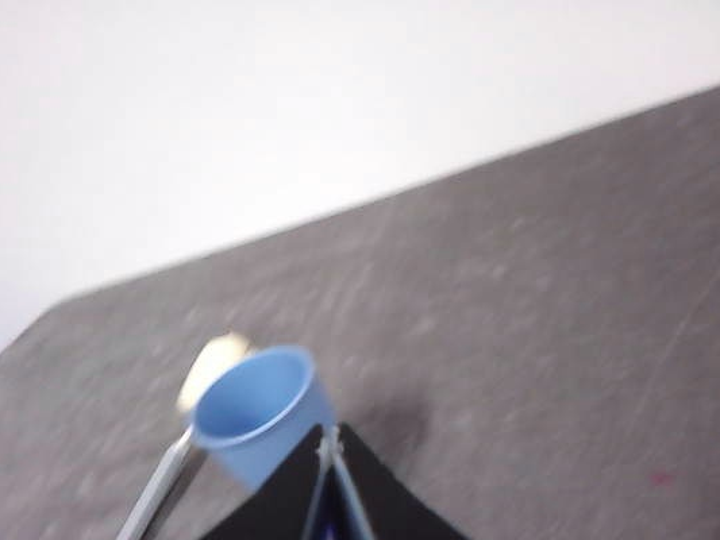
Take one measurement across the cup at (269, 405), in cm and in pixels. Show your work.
Actual span ≈ 7.5 cm
Edge pixels: (212, 454), (315, 368)
Span in the image = √((315 - 212)² + (454 - 368)²) = 134 px
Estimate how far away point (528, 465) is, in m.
0.367
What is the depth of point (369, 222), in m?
0.764
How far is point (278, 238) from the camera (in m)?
0.865
